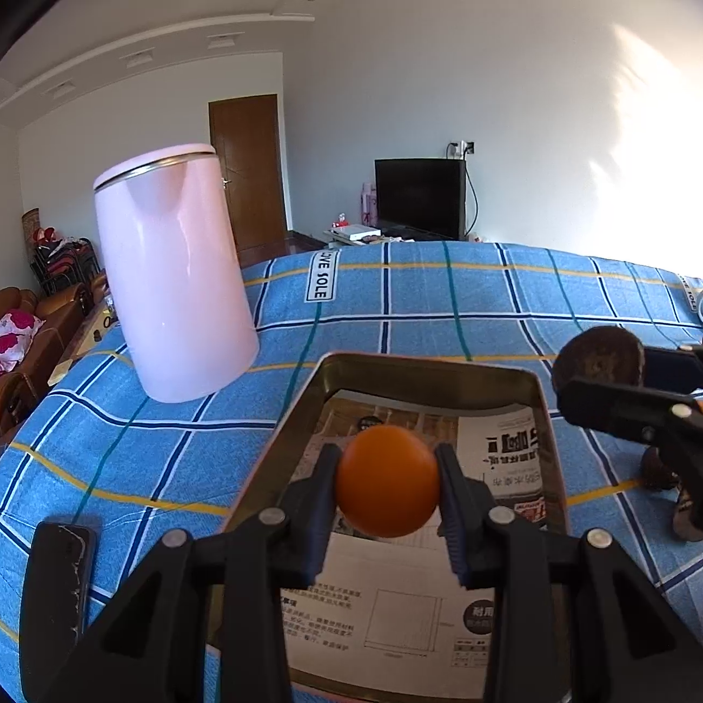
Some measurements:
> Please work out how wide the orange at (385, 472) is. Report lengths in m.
0.033
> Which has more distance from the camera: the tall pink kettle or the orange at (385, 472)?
tall pink kettle
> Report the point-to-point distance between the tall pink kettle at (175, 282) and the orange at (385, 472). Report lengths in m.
0.227
